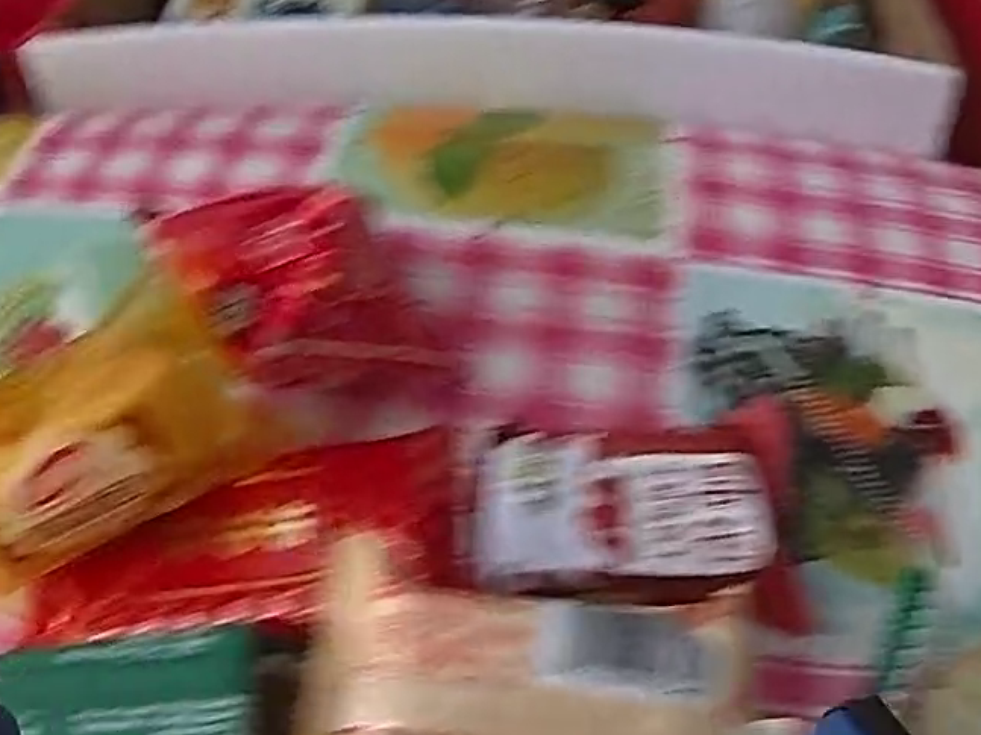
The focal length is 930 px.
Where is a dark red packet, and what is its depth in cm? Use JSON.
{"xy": [626, 519], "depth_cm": 21.5}
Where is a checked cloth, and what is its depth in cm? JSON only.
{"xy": [854, 215], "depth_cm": 28.7}
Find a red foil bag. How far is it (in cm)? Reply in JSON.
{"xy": [293, 276], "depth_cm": 23.0}
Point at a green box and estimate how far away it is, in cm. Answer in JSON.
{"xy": [141, 731], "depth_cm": 19.0}
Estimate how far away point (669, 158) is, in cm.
30.9
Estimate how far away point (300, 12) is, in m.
0.45
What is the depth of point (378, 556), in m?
0.21
